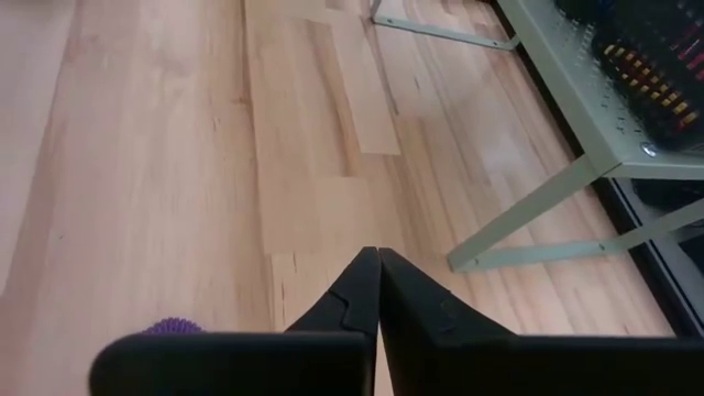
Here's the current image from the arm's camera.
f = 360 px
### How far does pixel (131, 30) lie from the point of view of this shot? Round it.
~30 cm.

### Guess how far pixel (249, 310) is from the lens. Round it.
~23 cm.

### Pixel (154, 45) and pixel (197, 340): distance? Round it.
~34 cm.

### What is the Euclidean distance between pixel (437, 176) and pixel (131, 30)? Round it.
~30 cm.

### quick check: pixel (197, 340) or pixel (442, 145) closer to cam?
Pixel (197, 340).

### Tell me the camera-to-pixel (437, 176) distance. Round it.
~34 cm.

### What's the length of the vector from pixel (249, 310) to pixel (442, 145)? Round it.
~25 cm.

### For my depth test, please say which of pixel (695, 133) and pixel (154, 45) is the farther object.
Pixel (154, 45).

